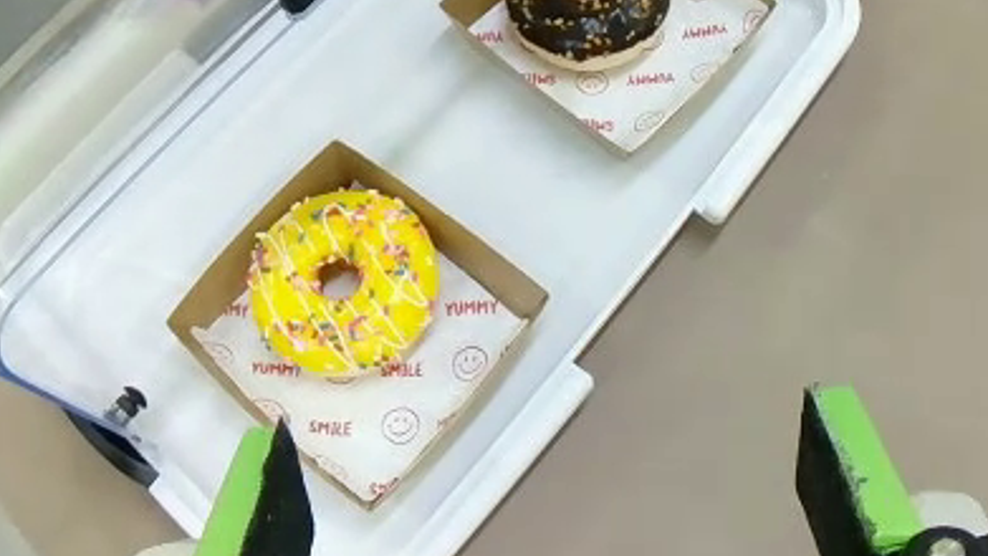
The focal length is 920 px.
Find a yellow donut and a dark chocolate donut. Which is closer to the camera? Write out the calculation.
Yellow donut: pixel (355, 228), depth ≈ 43.6 cm
Dark chocolate donut: pixel (584, 26), depth ≈ 48.9 cm
Depths: 43.6 < 48.9
Closer to the camera: yellow donut
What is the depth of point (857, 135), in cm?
48.7
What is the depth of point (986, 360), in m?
0.422
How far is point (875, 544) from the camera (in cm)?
10.9
